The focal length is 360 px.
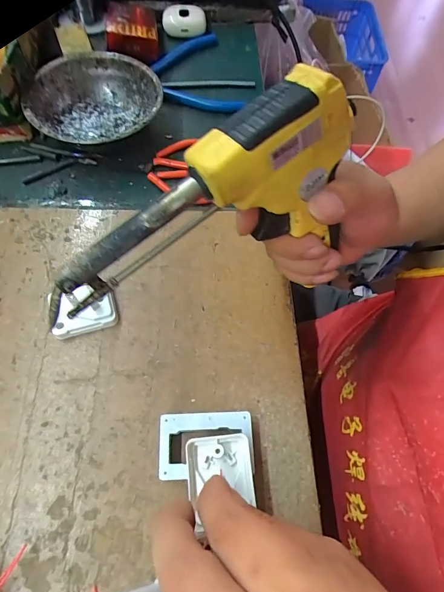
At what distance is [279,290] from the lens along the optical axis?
0.302 m

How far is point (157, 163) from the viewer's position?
35.2 centimetres

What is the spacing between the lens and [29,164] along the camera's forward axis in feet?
1.130

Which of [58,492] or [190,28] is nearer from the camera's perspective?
[58,492]

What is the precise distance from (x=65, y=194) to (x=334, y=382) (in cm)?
30.4

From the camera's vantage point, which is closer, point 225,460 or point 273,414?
point 225,460

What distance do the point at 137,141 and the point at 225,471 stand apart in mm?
314

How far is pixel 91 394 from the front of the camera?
25.6 centimetres

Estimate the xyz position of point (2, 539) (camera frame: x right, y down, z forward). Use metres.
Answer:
(-0.133, 0.147, 0.216)

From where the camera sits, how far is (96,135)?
0.341 metres

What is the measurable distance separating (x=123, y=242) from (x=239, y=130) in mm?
77

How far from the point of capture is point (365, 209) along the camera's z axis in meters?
0.217

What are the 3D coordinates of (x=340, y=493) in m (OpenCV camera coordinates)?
(0.090, 0.150, 0.271)

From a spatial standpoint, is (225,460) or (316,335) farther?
(316,335)

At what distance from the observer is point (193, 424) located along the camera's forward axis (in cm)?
23.6

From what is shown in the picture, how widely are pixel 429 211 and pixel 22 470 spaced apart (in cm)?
35.8

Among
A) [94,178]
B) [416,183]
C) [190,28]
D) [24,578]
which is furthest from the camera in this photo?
[190,28]

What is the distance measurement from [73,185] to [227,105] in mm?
187

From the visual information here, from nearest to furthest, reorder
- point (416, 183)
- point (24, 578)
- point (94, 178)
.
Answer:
point (24, 578)
point (416, 183)
point (94, 178)

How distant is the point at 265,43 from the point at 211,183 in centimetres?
45.3

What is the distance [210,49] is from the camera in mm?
431

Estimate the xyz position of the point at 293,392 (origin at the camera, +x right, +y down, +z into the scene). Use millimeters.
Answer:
(53, 72, 266)

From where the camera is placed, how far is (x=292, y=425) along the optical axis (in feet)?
0.836
